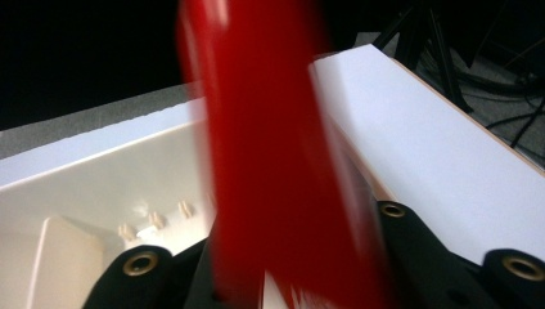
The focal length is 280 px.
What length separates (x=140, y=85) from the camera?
1.154m

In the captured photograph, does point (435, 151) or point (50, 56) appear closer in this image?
point (435, 151)

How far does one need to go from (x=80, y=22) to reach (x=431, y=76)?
137.5cm

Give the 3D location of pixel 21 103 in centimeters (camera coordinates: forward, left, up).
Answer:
(104.4, 94.3, 18.9)

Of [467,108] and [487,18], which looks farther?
[467,108]

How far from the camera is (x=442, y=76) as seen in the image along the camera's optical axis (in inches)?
45.35

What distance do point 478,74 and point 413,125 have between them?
1.239 metres

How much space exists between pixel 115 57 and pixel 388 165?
3.576 ft

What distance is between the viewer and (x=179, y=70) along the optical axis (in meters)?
1.161

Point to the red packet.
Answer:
(270,160)

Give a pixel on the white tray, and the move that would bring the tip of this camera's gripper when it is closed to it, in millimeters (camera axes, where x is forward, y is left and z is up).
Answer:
(97, 187), offset (78, 129, -16)

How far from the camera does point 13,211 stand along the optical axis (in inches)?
6.93

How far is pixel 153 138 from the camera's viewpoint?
182mm

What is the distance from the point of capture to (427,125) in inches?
11.27

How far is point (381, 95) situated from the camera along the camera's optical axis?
1.055ft

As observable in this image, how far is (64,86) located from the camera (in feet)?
3.435

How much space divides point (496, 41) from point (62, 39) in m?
1.539

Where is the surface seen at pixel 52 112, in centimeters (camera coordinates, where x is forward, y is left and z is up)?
(111.6, 88.5, 16.6)

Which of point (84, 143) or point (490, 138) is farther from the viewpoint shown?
point (84, 143)
